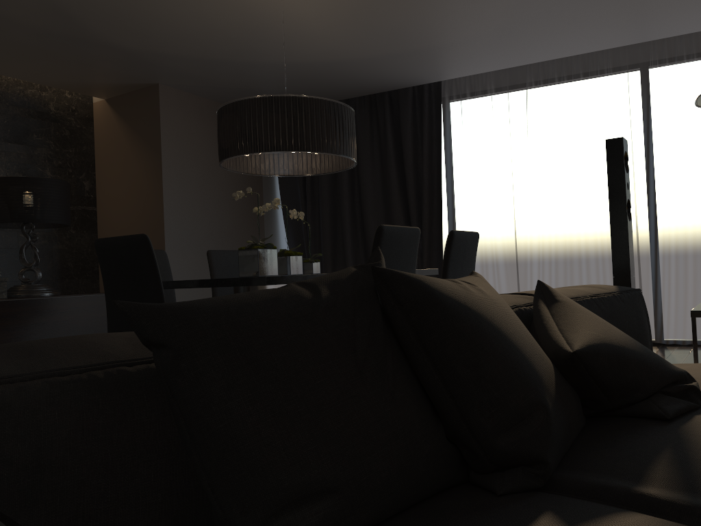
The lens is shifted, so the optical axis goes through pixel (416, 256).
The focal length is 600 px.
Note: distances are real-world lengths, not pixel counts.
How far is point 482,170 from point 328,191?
1.65 m

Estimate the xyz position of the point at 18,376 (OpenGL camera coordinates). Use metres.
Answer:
(-0.46, -0.14, -0.69)

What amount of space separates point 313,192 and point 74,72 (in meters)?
2.45

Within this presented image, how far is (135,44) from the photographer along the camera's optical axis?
4.40 m

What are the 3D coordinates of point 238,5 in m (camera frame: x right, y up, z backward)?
(-1.14, 1.61, -3.85)

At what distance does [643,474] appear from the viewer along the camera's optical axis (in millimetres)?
885

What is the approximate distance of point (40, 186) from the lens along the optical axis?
15.5 feet

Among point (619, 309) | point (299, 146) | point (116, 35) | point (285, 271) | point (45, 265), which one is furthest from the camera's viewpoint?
point (45, 265)

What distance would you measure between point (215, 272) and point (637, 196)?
358 centimetres

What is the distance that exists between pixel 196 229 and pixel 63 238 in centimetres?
117

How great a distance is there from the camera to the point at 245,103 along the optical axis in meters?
3.21

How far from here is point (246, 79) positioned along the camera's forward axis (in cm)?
529

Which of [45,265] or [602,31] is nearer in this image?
[602,31]

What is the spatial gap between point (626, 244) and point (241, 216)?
4537 millimetres

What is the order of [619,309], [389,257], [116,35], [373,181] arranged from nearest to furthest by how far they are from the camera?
[619,309] → [389,257] → [116,35] → [373,181]

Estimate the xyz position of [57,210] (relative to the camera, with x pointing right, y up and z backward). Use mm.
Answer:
(-2879, 371, -4823)

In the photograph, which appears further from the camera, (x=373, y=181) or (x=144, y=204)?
(x=373, y=181)

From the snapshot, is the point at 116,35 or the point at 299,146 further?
the point at 116,35

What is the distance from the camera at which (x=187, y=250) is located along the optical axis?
548cm

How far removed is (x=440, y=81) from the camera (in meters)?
5.86

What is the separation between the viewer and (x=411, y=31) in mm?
4396

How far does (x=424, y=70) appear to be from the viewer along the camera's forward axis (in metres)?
5.27

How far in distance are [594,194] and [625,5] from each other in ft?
5.93
